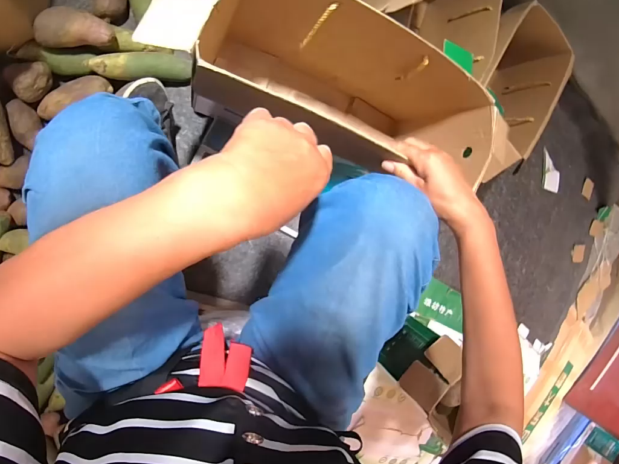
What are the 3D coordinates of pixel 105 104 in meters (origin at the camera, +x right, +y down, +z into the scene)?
(-0.138, -0.092, 0.218)

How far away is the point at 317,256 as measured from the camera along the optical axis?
1.202 feet

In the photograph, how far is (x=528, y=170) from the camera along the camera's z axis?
0.928 meters

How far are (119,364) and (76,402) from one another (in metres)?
0.099

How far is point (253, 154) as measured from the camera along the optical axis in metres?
0.222

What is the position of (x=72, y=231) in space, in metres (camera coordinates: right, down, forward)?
(-0.137, -0.003, 0.185)

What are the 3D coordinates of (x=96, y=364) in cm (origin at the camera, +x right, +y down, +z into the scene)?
(-19.8, 12.1, 28.9)

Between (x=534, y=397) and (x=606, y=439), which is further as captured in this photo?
(x=606, y=439)

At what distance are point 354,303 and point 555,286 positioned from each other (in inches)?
43.02

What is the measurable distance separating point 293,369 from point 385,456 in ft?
2.483

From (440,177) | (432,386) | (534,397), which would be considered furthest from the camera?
(534,397)

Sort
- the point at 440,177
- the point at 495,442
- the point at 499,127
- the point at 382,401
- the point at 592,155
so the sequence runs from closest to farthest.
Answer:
the point at 495,442 < the point at 440,177 < the point at 499,127 < the point at 382,401 < the point at 592,155

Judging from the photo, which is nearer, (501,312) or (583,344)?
(501,312)

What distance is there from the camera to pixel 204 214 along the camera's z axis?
0.657ft

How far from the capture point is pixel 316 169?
9.94 inches

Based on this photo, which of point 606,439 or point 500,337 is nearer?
point 500,337

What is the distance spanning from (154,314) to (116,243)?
152 mm

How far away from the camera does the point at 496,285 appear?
34.7cm

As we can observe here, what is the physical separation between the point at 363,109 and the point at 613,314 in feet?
5.510

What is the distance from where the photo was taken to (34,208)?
19.4 cm

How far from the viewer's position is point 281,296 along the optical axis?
0.410 metres

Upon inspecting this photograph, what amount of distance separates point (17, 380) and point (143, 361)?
15.7cm

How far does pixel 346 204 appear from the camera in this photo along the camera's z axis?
1.160 ft
